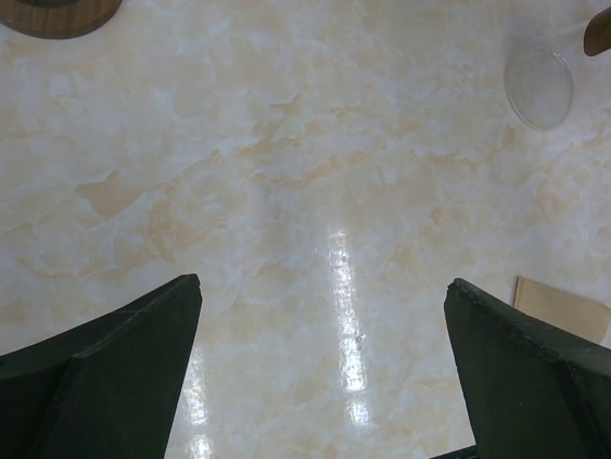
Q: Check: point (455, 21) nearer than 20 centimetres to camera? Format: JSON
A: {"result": false}
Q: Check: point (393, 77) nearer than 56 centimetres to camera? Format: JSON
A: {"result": true}
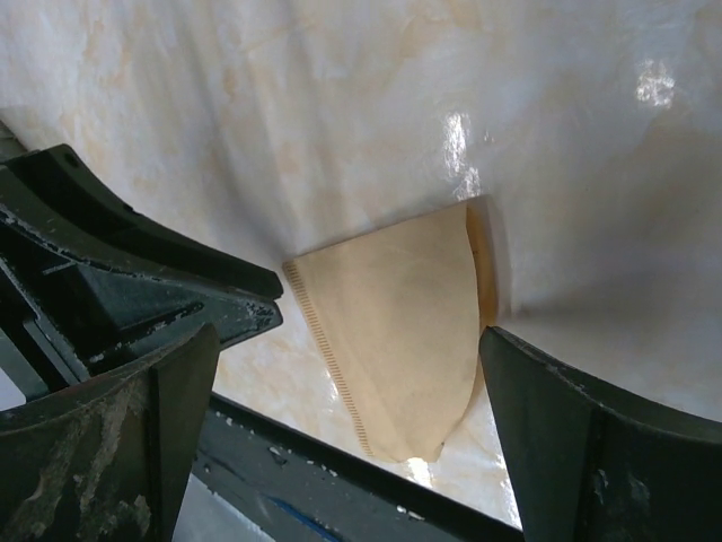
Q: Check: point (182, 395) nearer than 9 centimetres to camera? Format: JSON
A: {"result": false}
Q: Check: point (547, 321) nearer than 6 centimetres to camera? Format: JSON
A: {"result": false}
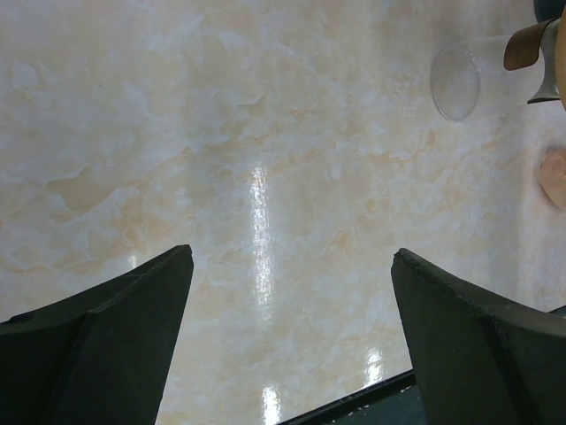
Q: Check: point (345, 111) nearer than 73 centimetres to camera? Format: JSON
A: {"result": true}
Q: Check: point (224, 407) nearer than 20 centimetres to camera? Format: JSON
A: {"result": false}
